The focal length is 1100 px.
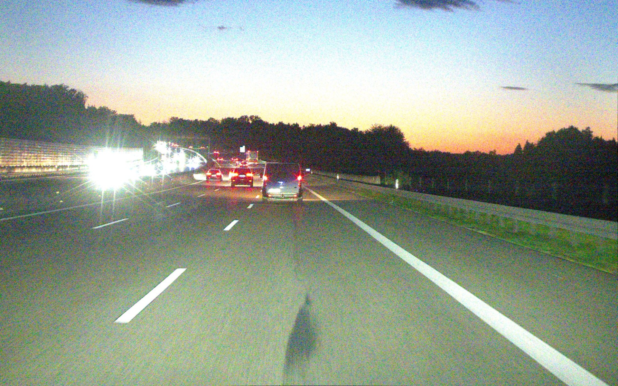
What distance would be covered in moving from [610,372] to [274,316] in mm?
4169

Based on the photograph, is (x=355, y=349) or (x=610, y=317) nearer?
(x=355, y=349)

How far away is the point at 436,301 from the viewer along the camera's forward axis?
44.0ft

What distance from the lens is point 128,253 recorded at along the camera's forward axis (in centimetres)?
2025

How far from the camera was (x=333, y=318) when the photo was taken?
461 inches

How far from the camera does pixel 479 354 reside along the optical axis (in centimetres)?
953

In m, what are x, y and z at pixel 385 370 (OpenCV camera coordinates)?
(0.62, 1.42, 8.68)

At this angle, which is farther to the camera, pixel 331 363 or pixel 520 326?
pixel 520 326

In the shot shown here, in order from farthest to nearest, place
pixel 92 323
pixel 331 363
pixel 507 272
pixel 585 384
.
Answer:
pixel 507 272 → pixel 92 323 → pixel 331 363 → pixel 585 384

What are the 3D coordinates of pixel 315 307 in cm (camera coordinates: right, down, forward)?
(10, 135, 1275)

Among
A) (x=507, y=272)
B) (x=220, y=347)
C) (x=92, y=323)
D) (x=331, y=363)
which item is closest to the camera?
(x=331, y=363)

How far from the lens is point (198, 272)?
54.8 ft

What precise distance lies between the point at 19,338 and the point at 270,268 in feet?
26.0

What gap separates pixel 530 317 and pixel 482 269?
6060 mm

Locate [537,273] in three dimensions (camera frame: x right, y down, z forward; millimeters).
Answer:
(3660, 1337, 17510)

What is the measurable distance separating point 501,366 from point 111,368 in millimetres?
3095

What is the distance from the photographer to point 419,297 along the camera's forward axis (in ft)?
45.3

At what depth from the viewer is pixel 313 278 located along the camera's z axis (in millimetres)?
16119

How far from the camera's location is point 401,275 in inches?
664

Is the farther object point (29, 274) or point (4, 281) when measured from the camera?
point (29, 274)

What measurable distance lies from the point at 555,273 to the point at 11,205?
82.3ft

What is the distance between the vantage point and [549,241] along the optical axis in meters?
24.7

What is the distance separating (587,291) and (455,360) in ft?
20.7
